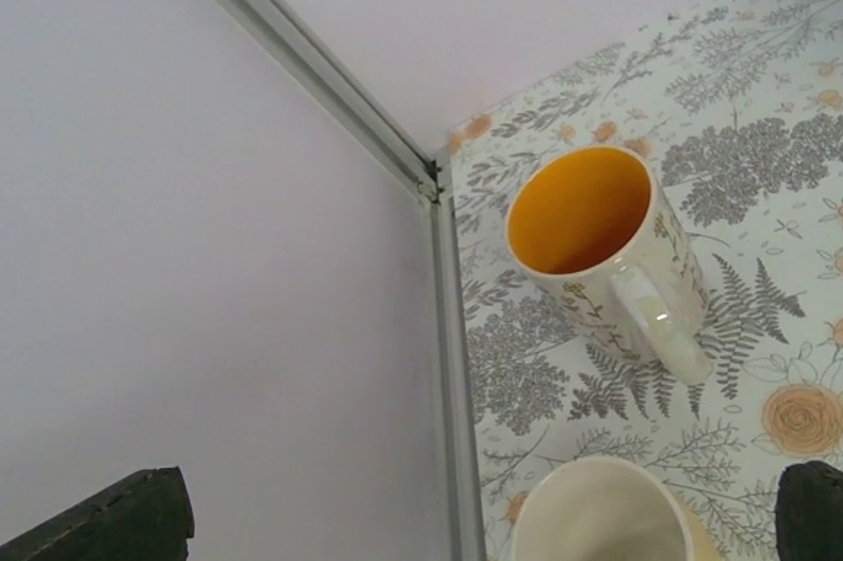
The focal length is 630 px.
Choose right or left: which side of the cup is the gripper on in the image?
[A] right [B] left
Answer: B
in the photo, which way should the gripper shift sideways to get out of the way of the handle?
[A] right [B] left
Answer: B
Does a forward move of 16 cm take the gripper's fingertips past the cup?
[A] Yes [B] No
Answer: B
